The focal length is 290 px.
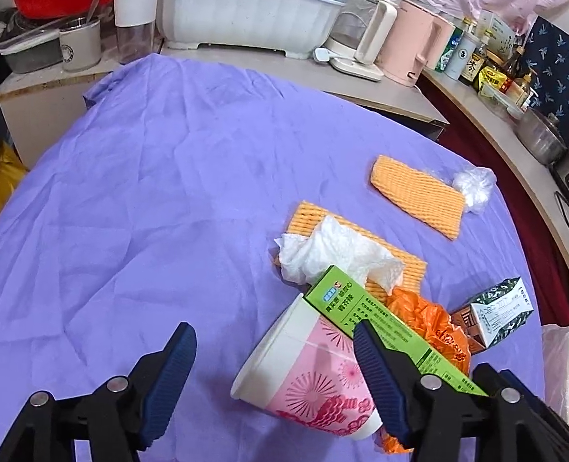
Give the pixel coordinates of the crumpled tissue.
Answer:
(334, 253)

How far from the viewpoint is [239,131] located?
1.043 ft

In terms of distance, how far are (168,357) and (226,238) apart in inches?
6.16

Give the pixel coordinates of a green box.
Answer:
(372, 319)

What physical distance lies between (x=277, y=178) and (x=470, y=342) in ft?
0.813

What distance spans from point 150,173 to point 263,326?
17.1 centimetres

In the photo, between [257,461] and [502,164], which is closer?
[257,461]

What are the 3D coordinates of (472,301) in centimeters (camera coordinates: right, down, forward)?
(17.3, 6.1, 22.2)

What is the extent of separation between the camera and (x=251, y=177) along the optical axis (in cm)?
28.1

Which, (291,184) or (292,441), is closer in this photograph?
(292,441)

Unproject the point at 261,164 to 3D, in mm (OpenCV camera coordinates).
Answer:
(-23, -69, 297)

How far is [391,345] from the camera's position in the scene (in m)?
0.162

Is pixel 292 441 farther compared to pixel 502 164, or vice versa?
pixel 502 164

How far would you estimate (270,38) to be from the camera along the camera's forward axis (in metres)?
0.531

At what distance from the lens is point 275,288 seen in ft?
0.719

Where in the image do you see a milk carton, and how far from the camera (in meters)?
(496, 315), 0.223 meters

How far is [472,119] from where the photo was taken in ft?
1.991

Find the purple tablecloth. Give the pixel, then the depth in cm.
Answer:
(139, 205), 22.7 cm

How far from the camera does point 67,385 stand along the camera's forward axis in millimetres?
134

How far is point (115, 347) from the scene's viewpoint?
161 millimetres

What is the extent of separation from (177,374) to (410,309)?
7.47 inches

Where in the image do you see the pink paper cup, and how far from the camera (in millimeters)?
(310, 381), 138 millimeters
